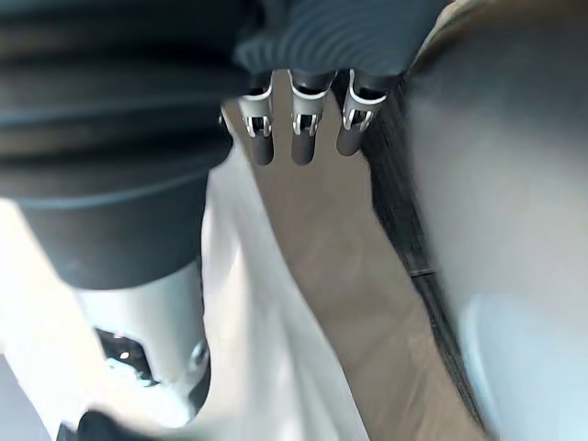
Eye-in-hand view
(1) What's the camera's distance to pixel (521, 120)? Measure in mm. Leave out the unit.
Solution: 123
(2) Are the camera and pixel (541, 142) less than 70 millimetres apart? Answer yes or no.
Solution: No
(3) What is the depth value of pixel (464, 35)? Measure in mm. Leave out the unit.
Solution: 134
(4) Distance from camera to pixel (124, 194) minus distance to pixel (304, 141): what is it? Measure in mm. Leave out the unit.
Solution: -105
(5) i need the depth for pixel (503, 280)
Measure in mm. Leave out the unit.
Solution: 142
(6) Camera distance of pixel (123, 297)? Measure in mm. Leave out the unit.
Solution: 70
